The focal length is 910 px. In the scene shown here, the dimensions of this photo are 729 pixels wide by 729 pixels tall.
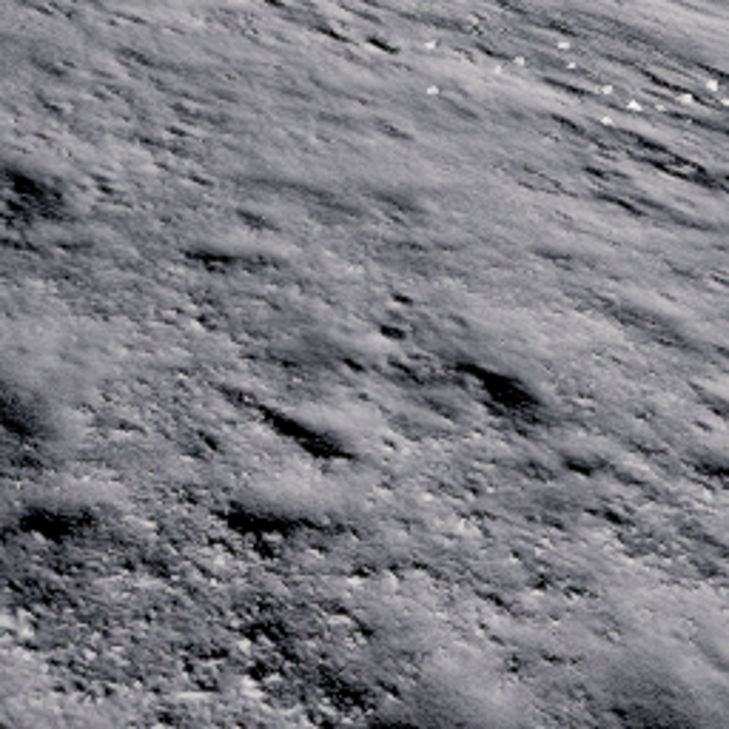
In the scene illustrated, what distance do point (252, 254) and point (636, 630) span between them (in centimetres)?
602

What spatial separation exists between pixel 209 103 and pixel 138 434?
7.68 m

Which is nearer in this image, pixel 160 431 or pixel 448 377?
pixel 160 431

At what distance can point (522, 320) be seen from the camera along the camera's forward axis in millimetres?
10047

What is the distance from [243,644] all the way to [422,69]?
13148 mm

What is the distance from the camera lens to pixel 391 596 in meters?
6.71

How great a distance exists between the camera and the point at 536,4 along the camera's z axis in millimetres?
23175

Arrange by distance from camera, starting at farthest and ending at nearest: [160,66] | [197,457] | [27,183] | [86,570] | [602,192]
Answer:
[160,66], [602,192], [27,183], [197,457], [86,570]

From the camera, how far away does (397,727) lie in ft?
19.2

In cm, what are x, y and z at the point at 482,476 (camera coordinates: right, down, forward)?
(104, 94, 783)

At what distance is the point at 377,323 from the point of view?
968 cm

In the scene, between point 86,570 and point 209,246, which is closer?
point 86,570

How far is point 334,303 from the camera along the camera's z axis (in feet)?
32.6

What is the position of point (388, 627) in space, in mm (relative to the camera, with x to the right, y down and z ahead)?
(221, 1755, 6490)

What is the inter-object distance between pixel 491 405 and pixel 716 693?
337cm

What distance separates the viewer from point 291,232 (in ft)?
36.6

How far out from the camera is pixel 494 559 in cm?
706

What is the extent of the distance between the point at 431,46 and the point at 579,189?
6.49 meters

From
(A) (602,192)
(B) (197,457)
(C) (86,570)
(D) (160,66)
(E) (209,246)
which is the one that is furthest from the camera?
(D) (160,66)

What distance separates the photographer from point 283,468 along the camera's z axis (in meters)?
7.72

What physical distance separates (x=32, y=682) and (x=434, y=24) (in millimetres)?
16995

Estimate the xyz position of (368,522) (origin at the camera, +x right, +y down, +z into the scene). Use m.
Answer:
(0.09, 1.18, 7.29)
